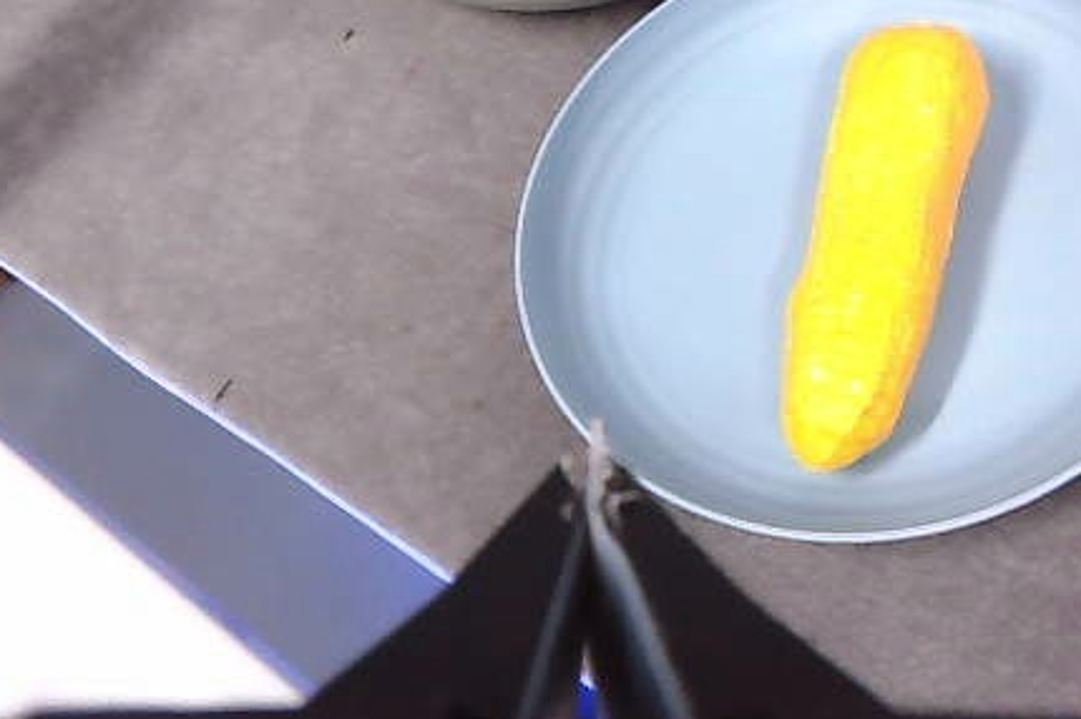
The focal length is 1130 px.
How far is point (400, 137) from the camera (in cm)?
42.7
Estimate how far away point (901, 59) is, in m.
0.313
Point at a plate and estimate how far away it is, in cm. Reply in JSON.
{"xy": [647, 212], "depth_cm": 36.5}
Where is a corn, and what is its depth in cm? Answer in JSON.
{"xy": [881, 245], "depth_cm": 29.7}
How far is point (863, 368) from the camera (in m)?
0.289
